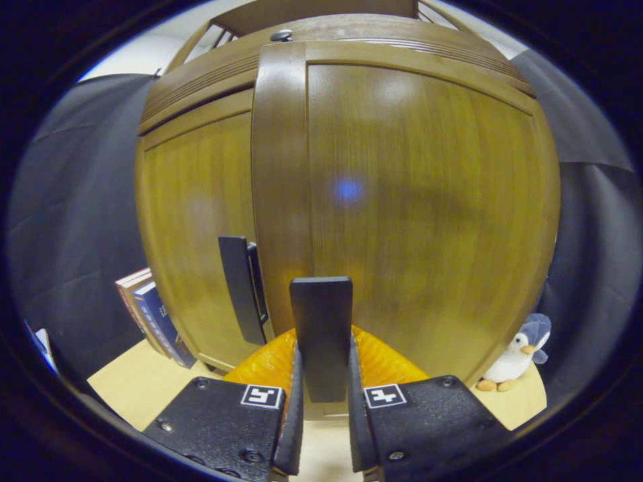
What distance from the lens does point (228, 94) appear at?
176 millimetres

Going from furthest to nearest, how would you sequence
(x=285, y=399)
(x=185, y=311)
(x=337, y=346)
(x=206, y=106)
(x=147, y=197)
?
1. (x=185, y=311)
2. (x=147, y=197)
3. (x=206, y=106)
4. (x=337, y=346)
5. (x=285, y=399)

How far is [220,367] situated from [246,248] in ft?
1.23

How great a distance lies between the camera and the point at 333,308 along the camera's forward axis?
0.344ft

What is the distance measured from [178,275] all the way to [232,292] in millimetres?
151

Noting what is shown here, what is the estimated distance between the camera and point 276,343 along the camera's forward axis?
114 millimetres

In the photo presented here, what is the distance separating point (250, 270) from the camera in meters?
0.20

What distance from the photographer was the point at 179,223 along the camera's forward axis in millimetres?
243

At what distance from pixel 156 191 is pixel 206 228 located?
0.12m

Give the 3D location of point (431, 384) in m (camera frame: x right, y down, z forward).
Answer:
(0.044, 0.065, 0.058)

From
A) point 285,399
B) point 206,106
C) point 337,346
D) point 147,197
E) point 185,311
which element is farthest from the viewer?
point 185,311

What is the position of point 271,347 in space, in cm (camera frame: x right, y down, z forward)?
(-3.0, 7.1, 11.0)

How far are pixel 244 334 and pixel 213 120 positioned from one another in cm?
29.1

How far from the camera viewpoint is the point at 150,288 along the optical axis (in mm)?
350

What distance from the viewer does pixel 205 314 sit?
0.29 metres

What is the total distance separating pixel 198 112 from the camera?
7.53 inches

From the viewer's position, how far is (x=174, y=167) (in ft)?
0.72

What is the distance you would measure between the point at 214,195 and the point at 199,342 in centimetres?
33.5

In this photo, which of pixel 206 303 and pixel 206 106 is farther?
pixel 206 303

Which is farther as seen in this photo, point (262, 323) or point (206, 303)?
point (206, 303)

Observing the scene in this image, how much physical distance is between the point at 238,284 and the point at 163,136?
0.26 meters

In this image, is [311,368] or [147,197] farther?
[147,197]

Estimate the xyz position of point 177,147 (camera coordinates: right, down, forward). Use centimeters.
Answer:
(-19.0, -14.2, 20.9)
